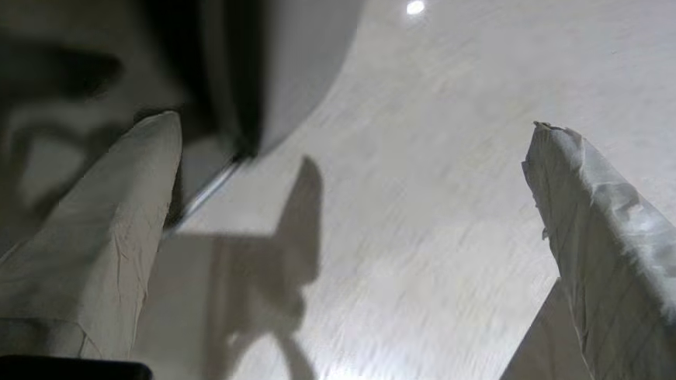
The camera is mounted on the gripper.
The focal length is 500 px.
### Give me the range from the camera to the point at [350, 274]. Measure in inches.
10.7 inches

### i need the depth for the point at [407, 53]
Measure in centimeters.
30.7 centimeters

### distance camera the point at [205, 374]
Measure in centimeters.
24.7 centimeters

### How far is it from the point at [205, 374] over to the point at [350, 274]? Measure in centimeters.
8.8 centimeters

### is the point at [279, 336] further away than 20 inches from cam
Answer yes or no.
No

